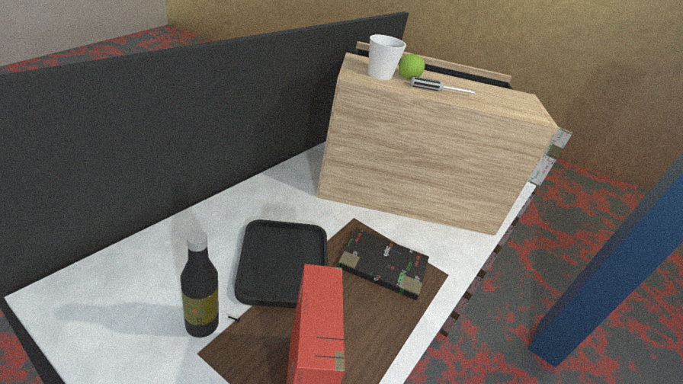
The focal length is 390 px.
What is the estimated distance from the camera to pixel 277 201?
1.05 meters

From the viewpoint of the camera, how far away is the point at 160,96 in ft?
2.60

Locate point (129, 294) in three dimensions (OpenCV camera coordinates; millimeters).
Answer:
(-412, 199, 760)

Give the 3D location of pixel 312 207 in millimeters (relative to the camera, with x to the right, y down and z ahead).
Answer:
(-79, 42, 1061)

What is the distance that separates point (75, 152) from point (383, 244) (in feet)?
2.21

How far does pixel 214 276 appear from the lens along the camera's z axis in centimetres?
65.1

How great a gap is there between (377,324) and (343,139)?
1.464ft

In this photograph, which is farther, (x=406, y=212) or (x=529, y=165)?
(x=406, y=212)

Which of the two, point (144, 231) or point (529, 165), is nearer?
point (144, 231)

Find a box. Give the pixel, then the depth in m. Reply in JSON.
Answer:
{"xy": [318, 328], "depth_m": 0.535}

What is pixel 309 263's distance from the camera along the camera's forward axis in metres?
0.90

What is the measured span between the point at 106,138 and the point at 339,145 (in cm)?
50.6

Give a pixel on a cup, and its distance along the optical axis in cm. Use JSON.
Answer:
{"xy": [384, 56], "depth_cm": 89.2}

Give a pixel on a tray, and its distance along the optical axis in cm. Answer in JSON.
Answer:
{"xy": [277, 261], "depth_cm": 88.5}

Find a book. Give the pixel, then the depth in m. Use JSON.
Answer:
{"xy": [385, 264], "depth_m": 0.919}

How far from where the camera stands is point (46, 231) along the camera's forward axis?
29.20 inches

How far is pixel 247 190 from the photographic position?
106.9 cm

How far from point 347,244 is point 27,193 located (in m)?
0.63

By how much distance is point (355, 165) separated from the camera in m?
1.02

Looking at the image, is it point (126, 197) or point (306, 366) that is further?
point (126, 197)

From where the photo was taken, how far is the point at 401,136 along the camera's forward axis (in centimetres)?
95.4
